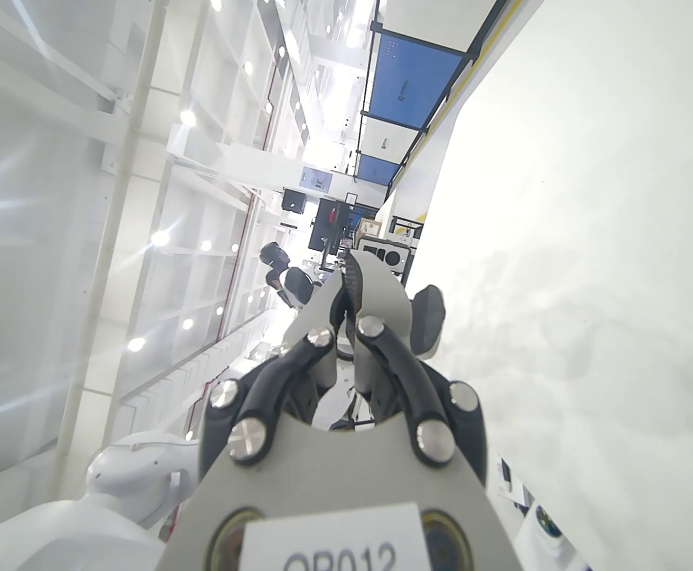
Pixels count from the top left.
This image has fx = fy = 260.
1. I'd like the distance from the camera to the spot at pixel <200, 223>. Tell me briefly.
The z-distance from the camera to the spot at pixel <200, 223> is 4605mm.
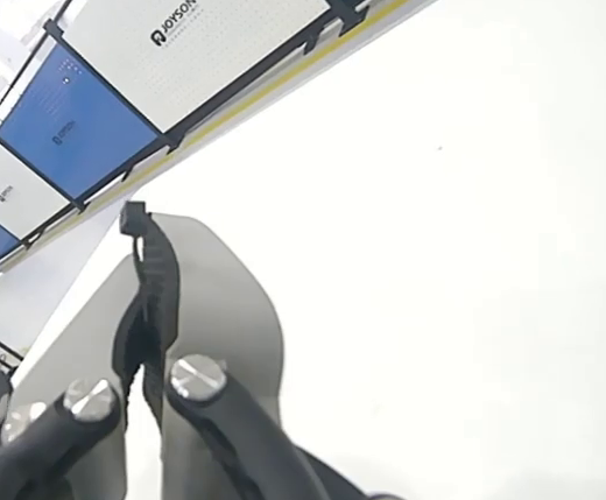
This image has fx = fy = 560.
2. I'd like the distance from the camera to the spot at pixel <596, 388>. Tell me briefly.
The z-distance from the camera to the spot at pixel <596, 388> is 208mm.
